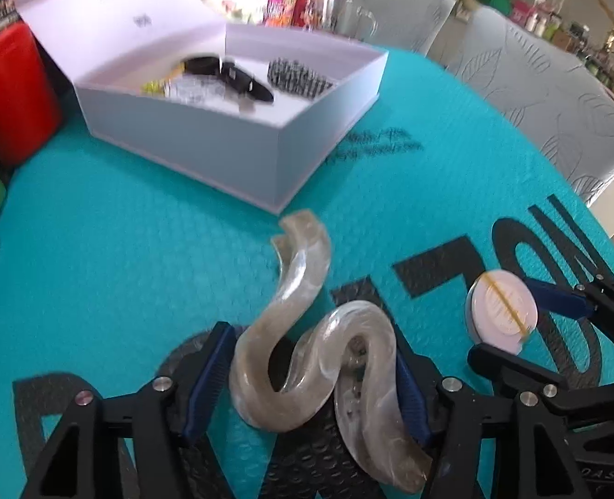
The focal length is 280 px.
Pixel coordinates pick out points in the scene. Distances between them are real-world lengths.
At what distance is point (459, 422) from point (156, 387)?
87mm

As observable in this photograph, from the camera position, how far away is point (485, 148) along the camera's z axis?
25.9cm

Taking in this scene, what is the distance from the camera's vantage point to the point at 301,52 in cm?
27.7

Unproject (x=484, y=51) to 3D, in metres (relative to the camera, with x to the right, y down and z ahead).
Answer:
(0.361, -0.404, 0.383)

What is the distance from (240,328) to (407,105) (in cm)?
29.5

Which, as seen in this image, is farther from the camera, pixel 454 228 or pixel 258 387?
pixel 454 228

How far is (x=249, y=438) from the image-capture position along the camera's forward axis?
96mm

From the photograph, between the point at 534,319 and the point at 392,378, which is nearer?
the point at 392,378

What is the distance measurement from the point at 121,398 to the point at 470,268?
0.625 feet

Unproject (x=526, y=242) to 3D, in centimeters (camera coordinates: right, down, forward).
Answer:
(18.2, -0.7, 18.3)

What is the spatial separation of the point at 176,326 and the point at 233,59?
34.9 centimetres

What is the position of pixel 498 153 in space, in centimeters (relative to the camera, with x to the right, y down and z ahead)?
(22.2, -11.3, 25.9)

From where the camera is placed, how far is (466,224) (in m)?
0.18

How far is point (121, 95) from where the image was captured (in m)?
0.14

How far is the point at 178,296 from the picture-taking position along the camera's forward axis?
12.8cm

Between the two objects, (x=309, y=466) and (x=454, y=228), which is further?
(x=454, y=228)

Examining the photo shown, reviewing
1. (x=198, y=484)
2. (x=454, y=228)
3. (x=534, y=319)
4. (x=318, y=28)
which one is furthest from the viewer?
(x=318, y=28)

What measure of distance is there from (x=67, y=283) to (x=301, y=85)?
253 millimetres

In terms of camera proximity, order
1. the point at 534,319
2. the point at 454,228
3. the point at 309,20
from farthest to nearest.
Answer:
the point at 309,20 > the point at 454,228 > the point at 534,319

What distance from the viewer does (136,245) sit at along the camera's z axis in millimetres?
141

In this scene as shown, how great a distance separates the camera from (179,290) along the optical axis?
130 millimetres

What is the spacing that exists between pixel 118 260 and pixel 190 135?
8.3 centimetres

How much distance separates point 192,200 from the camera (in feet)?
0.54
